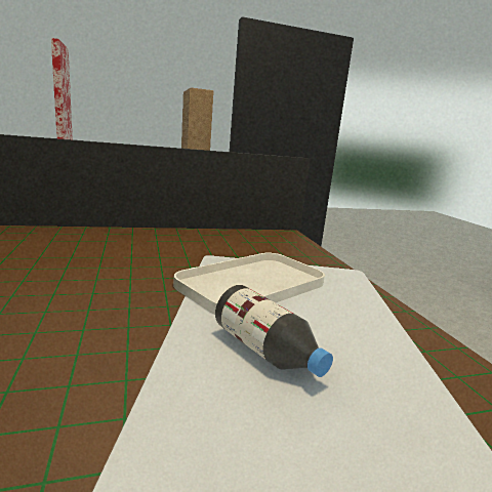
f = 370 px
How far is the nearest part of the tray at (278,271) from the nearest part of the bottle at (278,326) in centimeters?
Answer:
about 2.3 cm
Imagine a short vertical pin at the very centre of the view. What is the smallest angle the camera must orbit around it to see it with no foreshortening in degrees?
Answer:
about 17 deg
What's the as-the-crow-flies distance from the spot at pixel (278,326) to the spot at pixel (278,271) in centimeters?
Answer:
about 34.8 cm
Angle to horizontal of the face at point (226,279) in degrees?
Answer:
about 0 deg
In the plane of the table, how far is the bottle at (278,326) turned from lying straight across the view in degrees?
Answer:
about 50 deg
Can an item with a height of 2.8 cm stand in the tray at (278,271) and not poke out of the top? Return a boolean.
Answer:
false
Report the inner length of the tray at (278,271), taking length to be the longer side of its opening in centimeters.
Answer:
about 27.2 cm
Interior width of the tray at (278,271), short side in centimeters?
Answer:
about 16.0 cm
